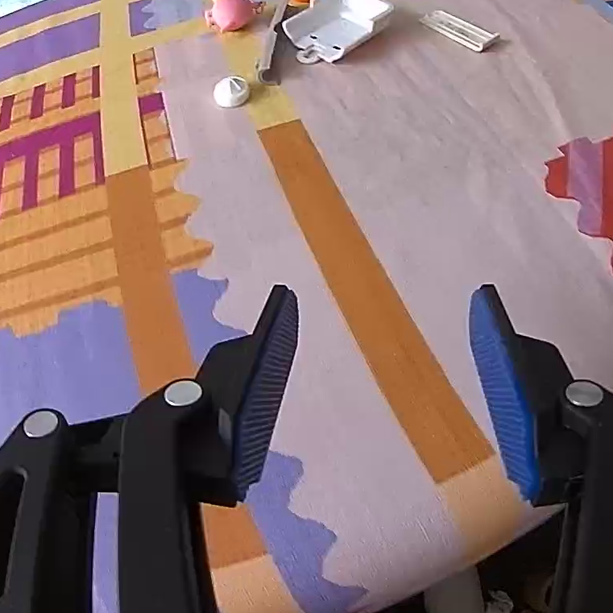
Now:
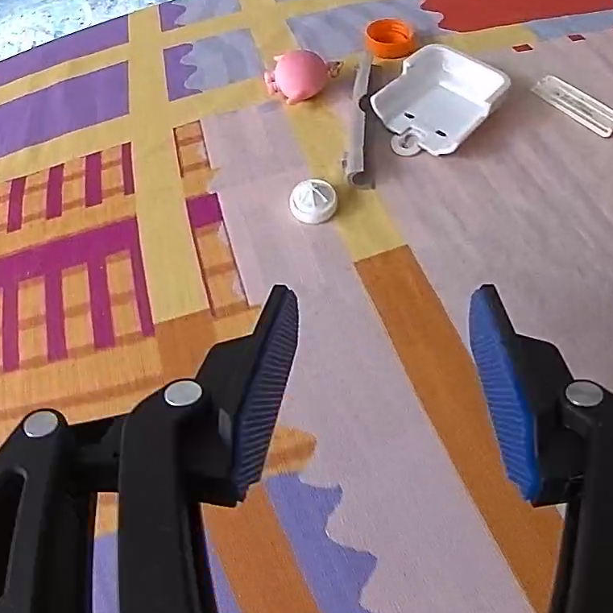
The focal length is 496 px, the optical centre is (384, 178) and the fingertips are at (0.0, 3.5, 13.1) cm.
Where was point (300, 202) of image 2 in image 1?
[221, 91]
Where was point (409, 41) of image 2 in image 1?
out of view
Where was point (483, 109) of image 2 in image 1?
[369, 28]
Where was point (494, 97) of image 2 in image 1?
[377, 18]
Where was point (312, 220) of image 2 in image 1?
[229, 104]
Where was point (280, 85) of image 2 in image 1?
[215, 19]
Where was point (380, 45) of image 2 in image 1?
out of view
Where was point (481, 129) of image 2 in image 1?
[368, 43]
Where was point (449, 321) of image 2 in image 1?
[324, 166]
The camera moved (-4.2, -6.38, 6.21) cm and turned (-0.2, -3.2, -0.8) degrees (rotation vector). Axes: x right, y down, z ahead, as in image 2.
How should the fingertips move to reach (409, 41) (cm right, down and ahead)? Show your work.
Same point in image 1: out of view, so can't triangulate
Depth ≈ 30.1 cm
Right of the camera ≈ 1.6 cm
Down from the camera ≈ -8.6 cm
Offset = (right, down, depth) - fingertips = (1.6, -8.6, 30.1) - (0.0, 3.5, 13.1) = (1.6, -12.1, 17.0) cm
Is that point where the fingertips would close? no
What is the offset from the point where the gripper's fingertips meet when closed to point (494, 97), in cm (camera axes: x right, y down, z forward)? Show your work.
Same point in image 1: (377, 18)
Lens distortion: small
Without the rotation = (377, 18) rotated by (0.2, 3.2, 0.8) degrees = (407, 16)
Shift in x = 407 - 494 = -87 px
Pixels from centre = 407 - 384 = 23 px
Depth = (focal length * move right - pixels from centre * move ahead) / shift = (496 * (-4.2) - 23 * 6.21) / (-87) = (-2083.2 - 142.83) / (-87) = -2226.03 / (-87) = 25.6 cm
Right of the camera ≈ 5.8 cm
Down from the camera ≈ -4.3 cm
Offset = (right, down, depth) - fingertips = (5.8, -4.3, 25.6) - (0.0, 3.5, 13.1) = (5.8, -7.8, 12.5) cm
Is that point where the fingertips would close? no
